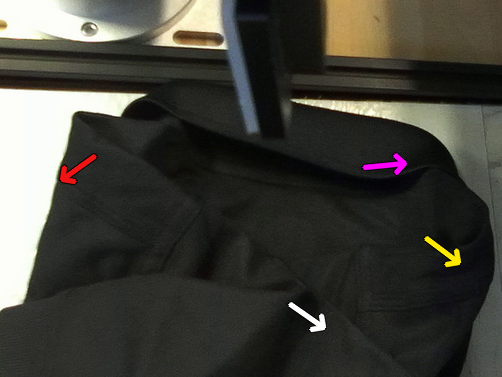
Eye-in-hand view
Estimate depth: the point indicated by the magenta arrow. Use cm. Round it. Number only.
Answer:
38
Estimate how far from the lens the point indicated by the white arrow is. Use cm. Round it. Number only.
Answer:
37
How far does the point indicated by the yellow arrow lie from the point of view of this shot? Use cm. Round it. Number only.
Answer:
33
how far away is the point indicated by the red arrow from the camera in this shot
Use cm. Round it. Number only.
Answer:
37
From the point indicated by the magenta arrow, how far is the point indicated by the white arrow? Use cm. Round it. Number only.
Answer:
9
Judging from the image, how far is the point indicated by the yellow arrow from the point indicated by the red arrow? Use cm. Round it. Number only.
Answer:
19
